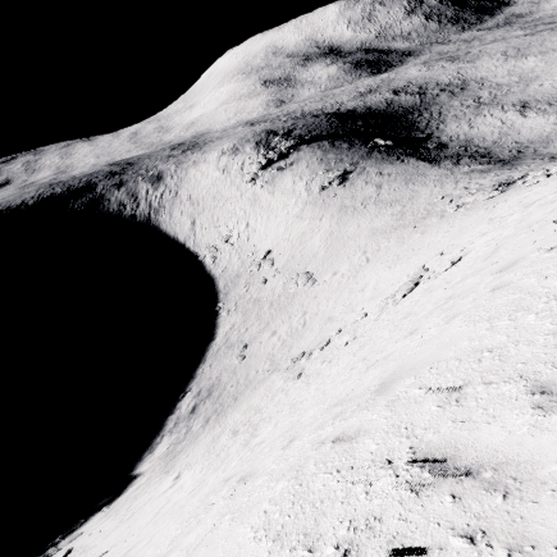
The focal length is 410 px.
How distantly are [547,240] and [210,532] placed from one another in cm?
768

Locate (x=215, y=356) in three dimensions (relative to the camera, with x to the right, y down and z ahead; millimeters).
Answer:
(-5974, 7500, 38375)

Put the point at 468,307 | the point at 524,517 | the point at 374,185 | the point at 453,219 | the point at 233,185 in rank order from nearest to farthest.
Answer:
1. the point at 524,517
2. the point at 468,307
3. the point at 453,219
4. the point at 374,185
5. the point at 233,185

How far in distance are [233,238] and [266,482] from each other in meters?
53.7

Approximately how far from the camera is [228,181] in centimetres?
6448

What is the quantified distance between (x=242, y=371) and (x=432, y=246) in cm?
1693

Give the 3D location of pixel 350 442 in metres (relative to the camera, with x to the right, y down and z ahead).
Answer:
(0.79, 1.81, 4.37)

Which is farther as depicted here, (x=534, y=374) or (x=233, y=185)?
(x=233, y=185)

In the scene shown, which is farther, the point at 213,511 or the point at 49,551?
the point at 49,551

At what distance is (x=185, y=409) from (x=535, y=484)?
31.3m

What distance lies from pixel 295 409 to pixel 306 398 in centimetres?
56

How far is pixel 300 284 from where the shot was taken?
136 ft

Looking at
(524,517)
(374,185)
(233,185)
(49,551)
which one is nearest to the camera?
(524,517)

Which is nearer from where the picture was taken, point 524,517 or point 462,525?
point 524,517

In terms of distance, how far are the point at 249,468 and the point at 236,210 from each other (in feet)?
179

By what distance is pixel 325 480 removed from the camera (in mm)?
3858

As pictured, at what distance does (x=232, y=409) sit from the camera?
85.6 feet

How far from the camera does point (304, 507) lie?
3603mm

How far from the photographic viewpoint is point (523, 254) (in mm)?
8082

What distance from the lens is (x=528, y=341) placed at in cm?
444

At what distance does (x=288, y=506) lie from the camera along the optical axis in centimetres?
377

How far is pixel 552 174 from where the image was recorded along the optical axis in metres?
24.6

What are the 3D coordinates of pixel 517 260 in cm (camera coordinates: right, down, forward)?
(454, -32, 784)
